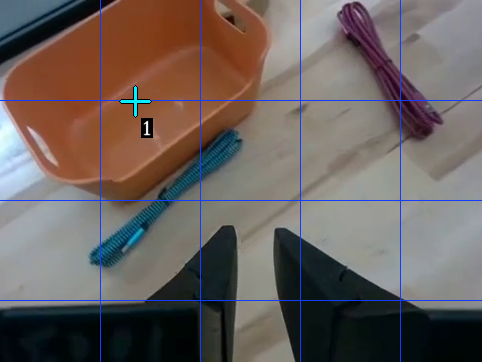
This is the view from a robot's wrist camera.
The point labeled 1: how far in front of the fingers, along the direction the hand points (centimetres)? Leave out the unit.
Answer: 25.2
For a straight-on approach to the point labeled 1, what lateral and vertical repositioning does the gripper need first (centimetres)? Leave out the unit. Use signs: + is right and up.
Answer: (-10.8, 2.1)
